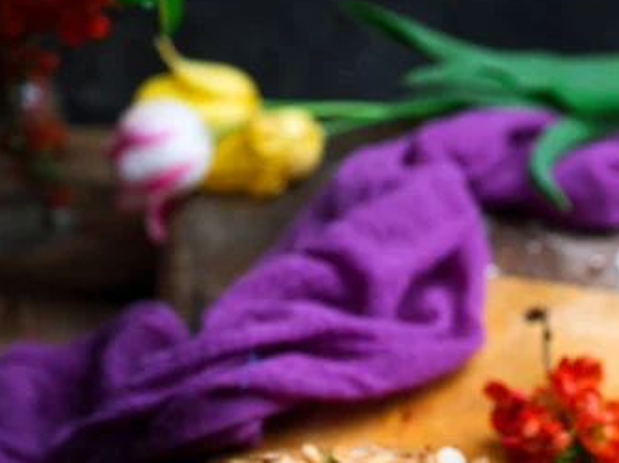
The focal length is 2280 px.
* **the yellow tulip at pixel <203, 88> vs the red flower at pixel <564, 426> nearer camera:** the red flower
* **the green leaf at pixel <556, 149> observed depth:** 1.21 meters
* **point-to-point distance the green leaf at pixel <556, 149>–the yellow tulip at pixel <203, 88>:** 0.20 meters
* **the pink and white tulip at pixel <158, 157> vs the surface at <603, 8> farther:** the surface at <603, 8>
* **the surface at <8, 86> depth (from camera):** 1.22 meters
